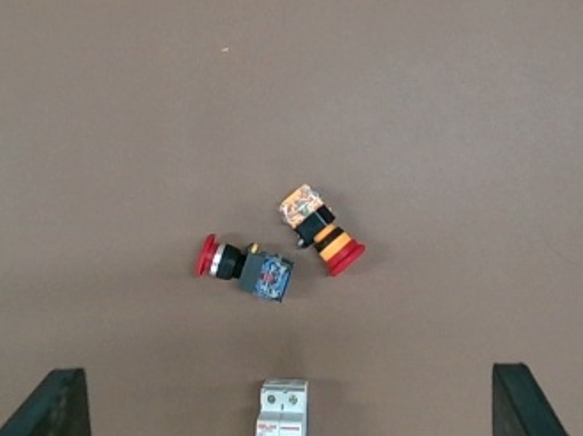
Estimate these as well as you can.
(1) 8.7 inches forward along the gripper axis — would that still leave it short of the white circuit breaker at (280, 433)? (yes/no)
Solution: yes
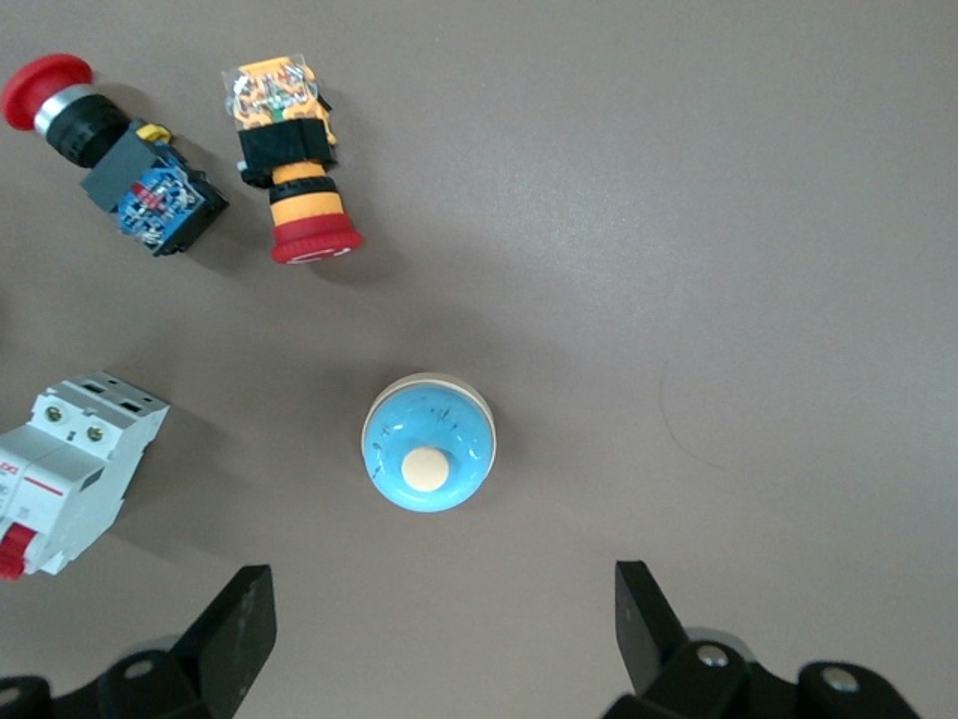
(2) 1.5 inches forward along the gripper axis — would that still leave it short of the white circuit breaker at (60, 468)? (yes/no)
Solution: yes
